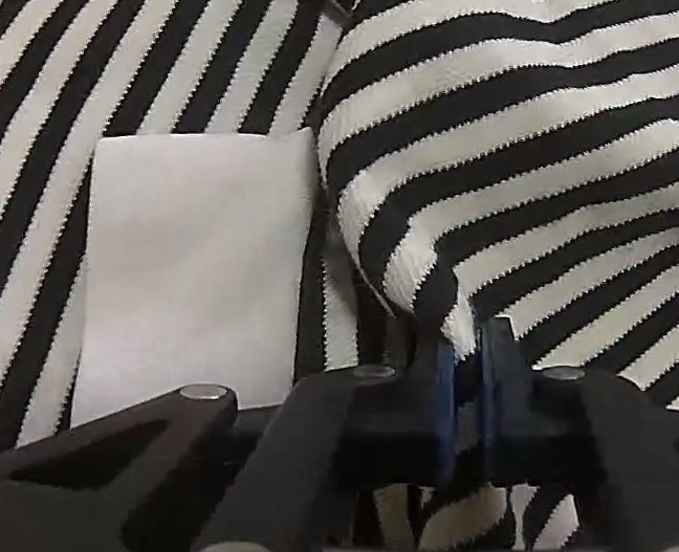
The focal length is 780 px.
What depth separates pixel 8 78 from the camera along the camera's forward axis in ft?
0.64

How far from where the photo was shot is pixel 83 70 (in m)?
0.20

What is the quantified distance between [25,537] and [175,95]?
0.16 meters

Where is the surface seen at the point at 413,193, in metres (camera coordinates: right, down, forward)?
(0.017, -0.019, 0.174)

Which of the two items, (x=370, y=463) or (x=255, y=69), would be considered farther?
(x=255, y=69)

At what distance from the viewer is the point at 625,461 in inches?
3.17

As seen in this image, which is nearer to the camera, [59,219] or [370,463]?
[370,463]

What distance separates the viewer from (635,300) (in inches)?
7.59

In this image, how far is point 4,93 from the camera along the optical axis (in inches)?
7.67

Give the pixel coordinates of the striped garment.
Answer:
[628, 117]

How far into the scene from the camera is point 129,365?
0.17 m

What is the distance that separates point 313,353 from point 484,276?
44mm

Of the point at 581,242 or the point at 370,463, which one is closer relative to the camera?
the point at 370,463

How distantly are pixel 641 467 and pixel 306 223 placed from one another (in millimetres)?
117

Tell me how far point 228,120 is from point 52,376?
3.23 inches

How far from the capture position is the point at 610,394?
0.10 meters

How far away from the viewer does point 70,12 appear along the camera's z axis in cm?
20.4

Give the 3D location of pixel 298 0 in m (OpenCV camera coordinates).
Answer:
(-0.014, -0.081, 0.221)
